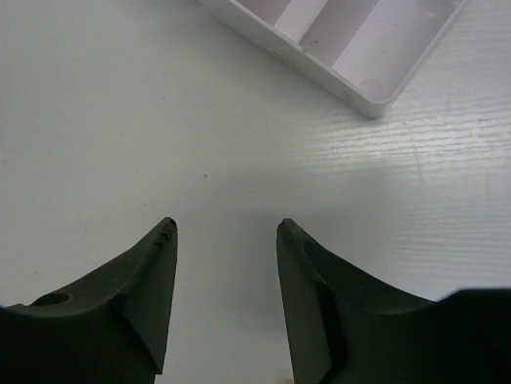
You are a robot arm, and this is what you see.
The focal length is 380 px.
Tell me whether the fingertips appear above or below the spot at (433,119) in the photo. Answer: below
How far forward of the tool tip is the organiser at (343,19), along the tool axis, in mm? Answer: 113mm
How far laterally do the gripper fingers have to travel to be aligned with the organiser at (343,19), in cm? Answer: 6.3cm right
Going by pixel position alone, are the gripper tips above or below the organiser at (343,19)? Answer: below
